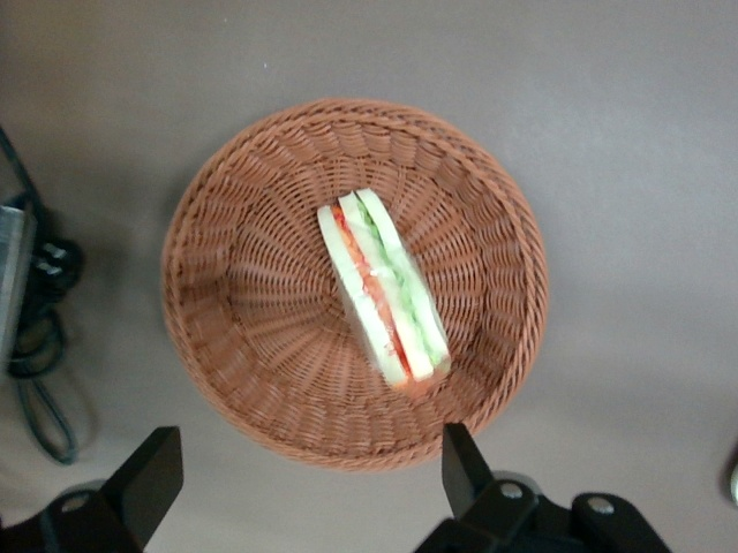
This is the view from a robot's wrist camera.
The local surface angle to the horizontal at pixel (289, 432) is 55 degrees.
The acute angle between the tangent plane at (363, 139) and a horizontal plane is 59 degrees.
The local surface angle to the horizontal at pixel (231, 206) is 62 degrees.
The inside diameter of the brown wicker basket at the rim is 274 mm.
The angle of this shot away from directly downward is 14 degrees.
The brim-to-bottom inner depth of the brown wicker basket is 43 mm.
